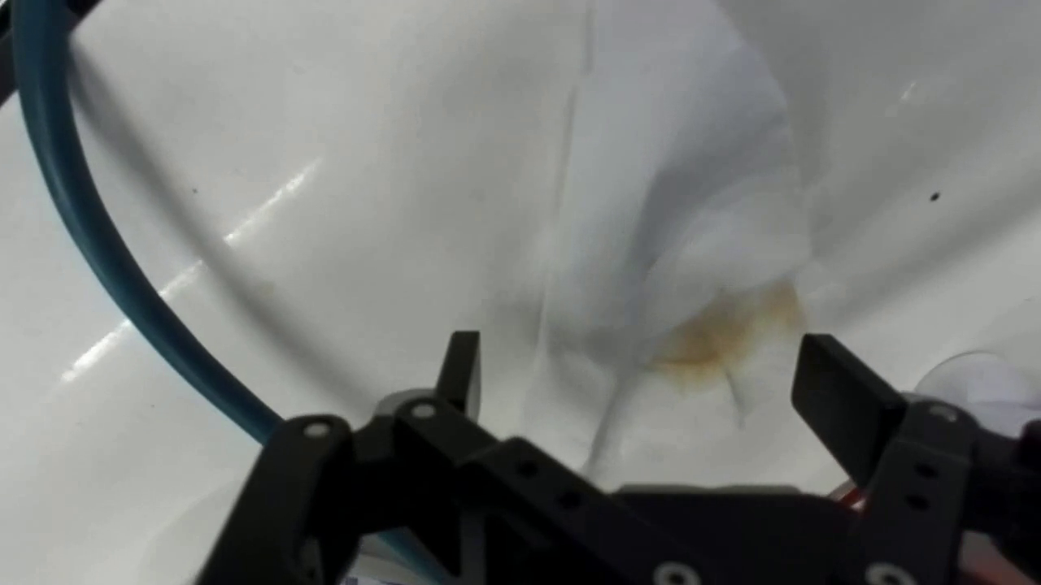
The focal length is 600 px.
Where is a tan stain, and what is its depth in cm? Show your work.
Position in the image: (710, 344)
Edges: (659, 371), (796, 292)
Span in pixels = √((796 - 659)² + (371 - 292)²) = 158 px
Physical span ≈ 5.0 cm
Distance = focal length × physical span / span in pixels = 600 × 5.0 / 158 = 19.0 cm
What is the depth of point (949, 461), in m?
0.094
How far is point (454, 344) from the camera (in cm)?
14.6
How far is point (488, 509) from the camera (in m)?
0.091
